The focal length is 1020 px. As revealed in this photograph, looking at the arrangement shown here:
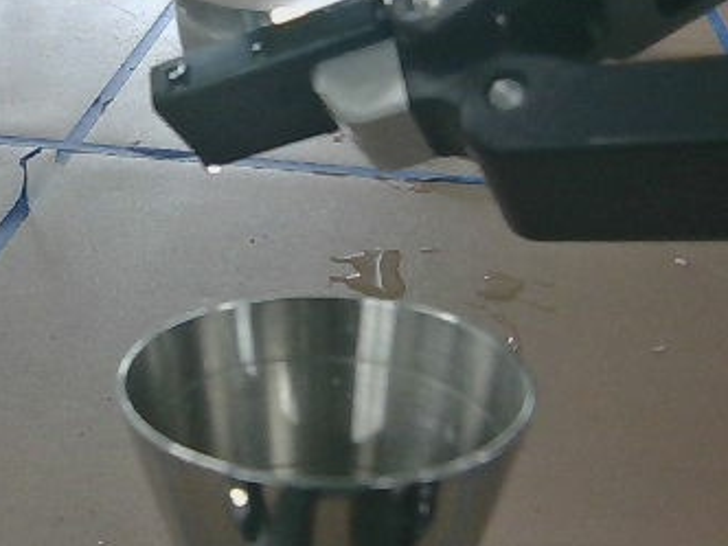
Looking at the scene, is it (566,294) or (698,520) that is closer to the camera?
(698,520)

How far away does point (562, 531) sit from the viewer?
36.4 centimetres

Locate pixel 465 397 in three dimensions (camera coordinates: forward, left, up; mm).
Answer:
(188, -18, -22)

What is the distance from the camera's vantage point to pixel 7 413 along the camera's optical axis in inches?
15.41

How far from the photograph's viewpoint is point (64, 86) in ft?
2.088

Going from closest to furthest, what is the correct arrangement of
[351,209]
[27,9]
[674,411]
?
[674,411]
[351,209]
[27,9]

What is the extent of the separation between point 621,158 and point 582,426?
0.952ft

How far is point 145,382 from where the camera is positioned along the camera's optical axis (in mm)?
175

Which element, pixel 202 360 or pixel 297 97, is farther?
pixel 202 360

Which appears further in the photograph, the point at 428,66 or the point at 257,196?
the point at 257,196

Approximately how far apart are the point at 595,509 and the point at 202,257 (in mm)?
212

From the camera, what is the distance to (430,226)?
20.39 inches

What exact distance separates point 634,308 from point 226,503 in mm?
348

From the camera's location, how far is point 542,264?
19.50 inches

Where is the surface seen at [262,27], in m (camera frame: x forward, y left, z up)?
(0.157, 0.016, 0.039)

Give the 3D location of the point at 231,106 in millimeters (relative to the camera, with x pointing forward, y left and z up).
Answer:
(156, 20, 26)

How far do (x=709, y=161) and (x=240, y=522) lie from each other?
0.083 m

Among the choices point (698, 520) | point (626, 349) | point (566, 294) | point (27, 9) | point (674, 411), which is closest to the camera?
point (698, 520)

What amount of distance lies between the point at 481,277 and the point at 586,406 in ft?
0.297

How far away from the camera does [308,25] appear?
0.501 feet

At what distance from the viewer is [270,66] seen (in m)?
0.151

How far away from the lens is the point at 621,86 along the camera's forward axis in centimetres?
13.2

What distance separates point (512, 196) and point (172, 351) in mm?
73
